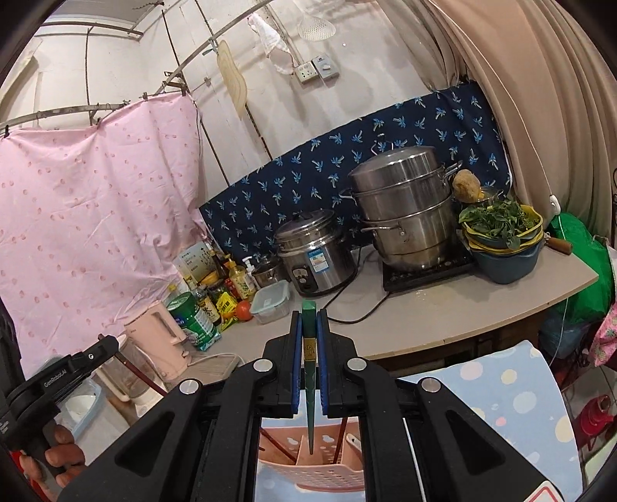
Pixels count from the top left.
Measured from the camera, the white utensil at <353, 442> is 25.4 centimeters away.
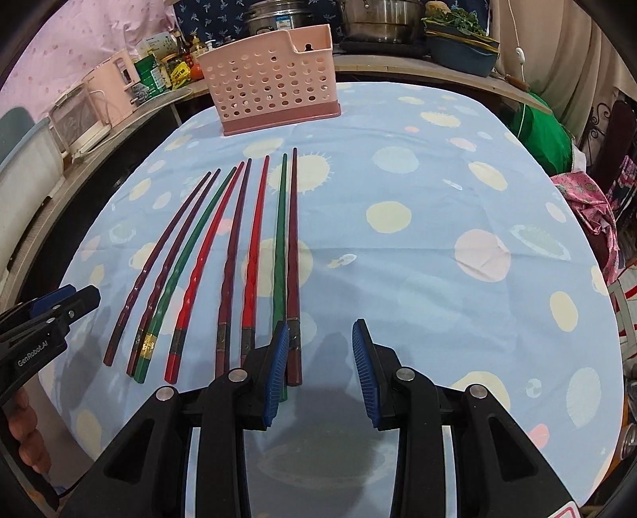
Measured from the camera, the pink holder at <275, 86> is 26.4 centimeters away.
